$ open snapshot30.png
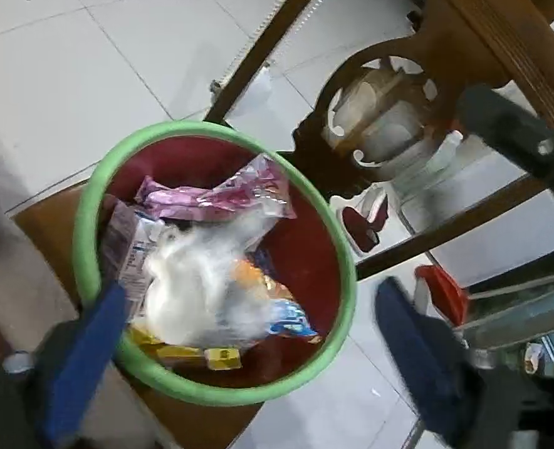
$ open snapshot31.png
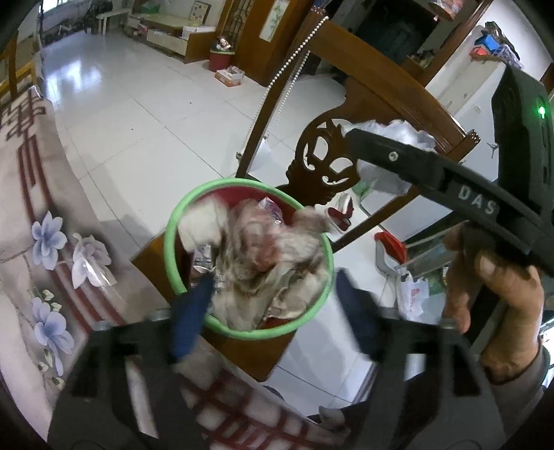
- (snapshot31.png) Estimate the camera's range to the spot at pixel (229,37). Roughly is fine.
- 1572 mm
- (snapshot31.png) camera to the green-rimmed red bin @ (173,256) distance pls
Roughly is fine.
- 234 mm
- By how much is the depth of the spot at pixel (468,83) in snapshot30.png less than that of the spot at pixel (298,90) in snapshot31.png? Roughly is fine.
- 1708 mm
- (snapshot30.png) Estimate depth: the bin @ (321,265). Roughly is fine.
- 387 mm
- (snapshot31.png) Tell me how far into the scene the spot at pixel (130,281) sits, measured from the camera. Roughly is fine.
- 158 mm
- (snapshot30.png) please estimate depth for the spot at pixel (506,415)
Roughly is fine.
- 61 mm
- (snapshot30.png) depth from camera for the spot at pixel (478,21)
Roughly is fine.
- 348 mm
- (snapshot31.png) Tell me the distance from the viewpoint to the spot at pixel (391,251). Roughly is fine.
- 1265 mm
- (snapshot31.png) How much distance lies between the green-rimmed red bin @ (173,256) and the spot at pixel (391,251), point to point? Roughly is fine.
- 1377 mm
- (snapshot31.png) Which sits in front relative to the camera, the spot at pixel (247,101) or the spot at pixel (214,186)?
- The spot at pixel (214,186)
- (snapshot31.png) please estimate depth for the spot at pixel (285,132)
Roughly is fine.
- 1585 mm
